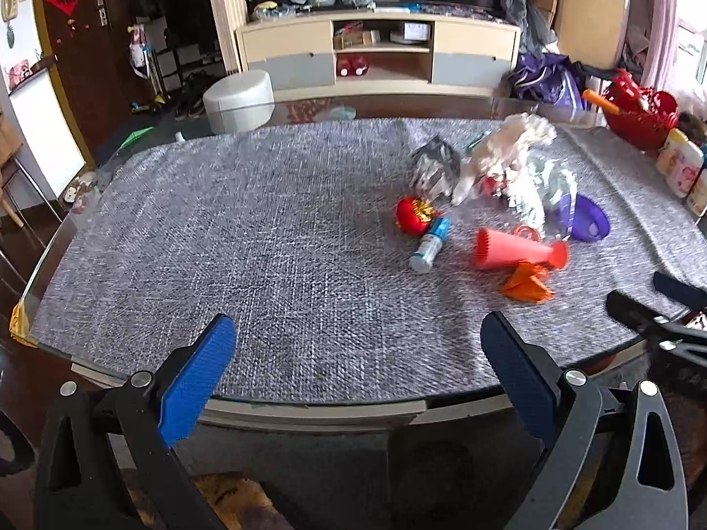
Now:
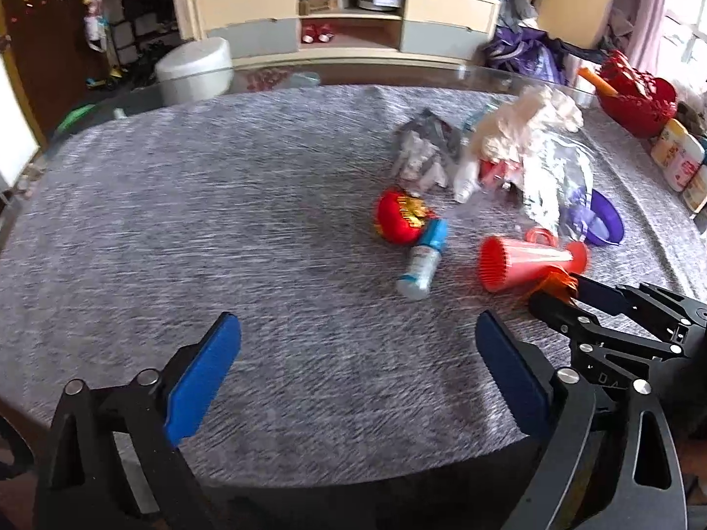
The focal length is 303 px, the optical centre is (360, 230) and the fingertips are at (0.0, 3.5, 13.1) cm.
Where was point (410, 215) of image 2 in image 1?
[420, 213]
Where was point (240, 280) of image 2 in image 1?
[295, 258]
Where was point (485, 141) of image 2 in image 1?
[480, 160]
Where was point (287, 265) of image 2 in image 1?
[330, 248]
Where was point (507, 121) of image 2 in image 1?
[496, 143]
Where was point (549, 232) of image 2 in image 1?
[533, 229]
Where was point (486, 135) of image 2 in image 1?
[481, 155]
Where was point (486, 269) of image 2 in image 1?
[476, 254]
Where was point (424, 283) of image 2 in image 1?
[429, 260]
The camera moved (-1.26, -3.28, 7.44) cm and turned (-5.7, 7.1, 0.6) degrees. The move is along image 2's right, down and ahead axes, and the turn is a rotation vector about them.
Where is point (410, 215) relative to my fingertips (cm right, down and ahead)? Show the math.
Same point in image 1: (420, 213)
Lens distortion: small
Corrected for the turn = (420, 213) rotated by (5.7, -7.1, -0.6) degrees = (382, 183)
Disparity in y = 183 - 215 = -32 px
Pixels from centre = 183 - 230 = -47 px
Depth = (focal length * move down - pixels from centre * move ahead) / disparity = (303 * (-3.28) - (-47) * 7.44) / (-32) = (-993.84 - (-349.68)) / (-32) = -644.16 / (-32) = 20.1 cm
Right of the camera = (x - centre x) * depth / focal length = (410 - 360) * 20.1 / 303 = 3.3 cm
Down from the camera = (y - centre y) * depth / focal length = (215 - 230) * 20.1 / 303 = -1.0 cm
From the fingertips = (right, down, depth) - fingertips = (3.3, -1.0, 20.1) - (0.0, 3.5, 13.1) = (3.3, -4.5, 7.0) cm
Is that point where the fingertips would close? no
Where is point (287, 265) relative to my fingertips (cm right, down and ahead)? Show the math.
Same point in image 1: (330, 248)
Lens distortion: small
Corrected for the turn = (330, 248) rotated by (5.7, -7.1, -0.6) degrees = (291, 218)
Disparity in y = 218 - 265 = -47 px
Pixels from centre = 218 - 230 = -12 px
Depth = (focal length * move down - pixels from centre * move ahead) / disparity = (303 * (-3.28) - (-12) * 7.44) / (-47) = (-993.84 - (-89.28)) / (-47) = -904.56 / (-47) = 19.2 cm
Right of the camera: about -4.8 cm
Down from the camera: about 2.2 cm
From the fingertips = (right, down, depth) - fingertips = (-4.8, 2.2, 19.2) - (0.0, 3.5, 13.1) = (-4.8, -1.3, 6.1) cm
Is that point where the fingertips would close? no
